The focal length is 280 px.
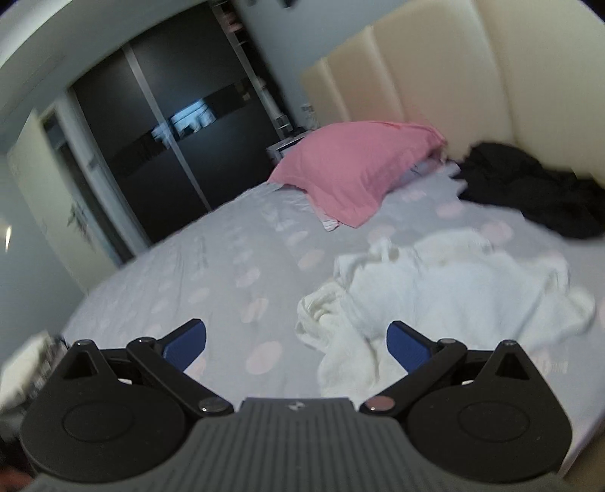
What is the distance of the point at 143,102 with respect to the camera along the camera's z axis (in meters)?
1.640

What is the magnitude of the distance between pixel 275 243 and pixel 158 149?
176.3cm

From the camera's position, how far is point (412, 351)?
102 millimetres

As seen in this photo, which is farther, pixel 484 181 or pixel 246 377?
pixel 484 181

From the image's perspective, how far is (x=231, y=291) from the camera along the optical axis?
0.533 metres

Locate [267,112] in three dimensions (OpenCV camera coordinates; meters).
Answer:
(-0.244, -1.031, 1.849)

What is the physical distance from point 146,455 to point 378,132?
747mm

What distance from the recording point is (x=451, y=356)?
7.5 centimetres

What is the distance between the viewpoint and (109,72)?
4.753ft

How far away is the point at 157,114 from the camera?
1709 mm

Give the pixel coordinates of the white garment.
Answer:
[416, 298]

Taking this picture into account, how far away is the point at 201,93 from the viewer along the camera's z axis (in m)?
1.699

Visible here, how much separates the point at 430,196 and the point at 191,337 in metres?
0.559

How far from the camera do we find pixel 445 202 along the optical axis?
19.87 inches

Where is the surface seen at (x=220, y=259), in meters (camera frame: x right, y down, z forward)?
(-0.190, 0.009, 0.650)

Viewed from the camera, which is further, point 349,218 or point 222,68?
point 222,68

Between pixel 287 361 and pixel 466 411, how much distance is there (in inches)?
13.05

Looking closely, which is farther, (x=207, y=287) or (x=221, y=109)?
(x=221, y=109)
